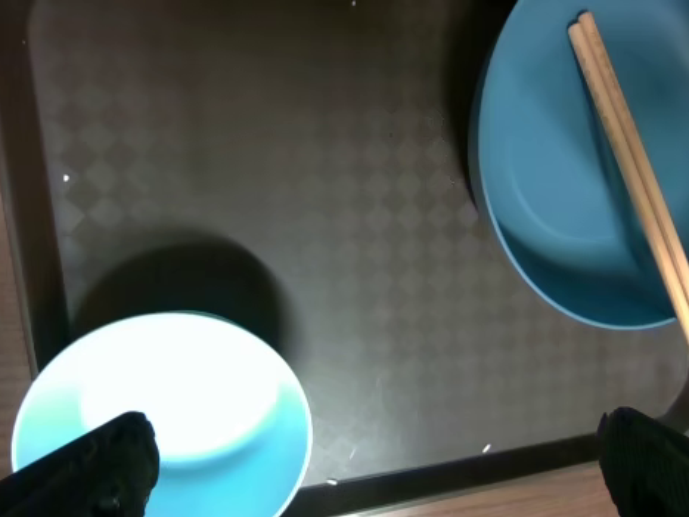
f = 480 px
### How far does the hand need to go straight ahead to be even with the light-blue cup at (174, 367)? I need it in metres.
About 0.123 m

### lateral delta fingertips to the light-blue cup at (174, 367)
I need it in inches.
Left 3.9 in

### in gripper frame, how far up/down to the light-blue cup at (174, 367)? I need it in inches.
Down 3.1 in

